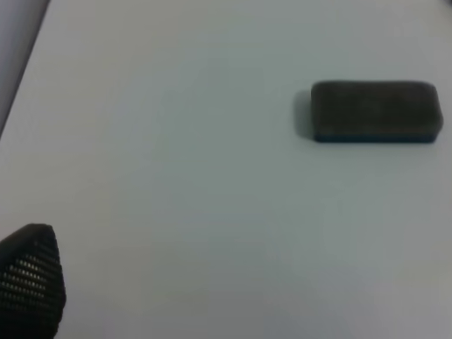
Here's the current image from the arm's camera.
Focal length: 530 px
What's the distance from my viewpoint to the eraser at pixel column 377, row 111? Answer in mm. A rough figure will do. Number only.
462
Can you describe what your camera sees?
I see a dark rectangular block, possibly a whiteboard eraser, on a pale, smooth surface, with part of a black textured gripper finger at the lower left.
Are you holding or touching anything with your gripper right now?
No, I don't see anything held or touched by the visible part of my gripper.
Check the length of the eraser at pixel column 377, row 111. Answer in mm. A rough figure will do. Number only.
112
